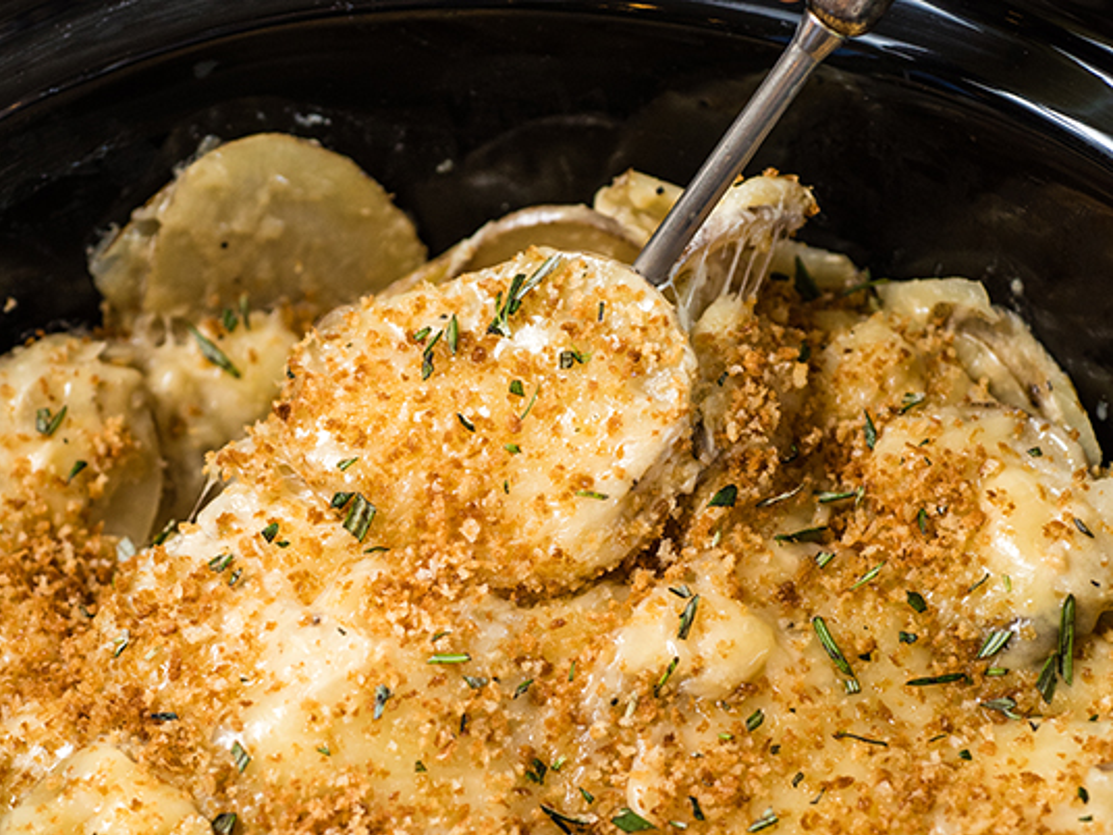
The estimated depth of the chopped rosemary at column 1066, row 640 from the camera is 31.2 centimeters.
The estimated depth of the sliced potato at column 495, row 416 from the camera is 32.0 centimeters.
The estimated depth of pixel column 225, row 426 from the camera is 37.3 centimeters.
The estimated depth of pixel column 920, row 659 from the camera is 31.7 centimeters.
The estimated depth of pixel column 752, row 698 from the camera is 30.6 centimeters.
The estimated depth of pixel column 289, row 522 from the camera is 32.6 centimeters.
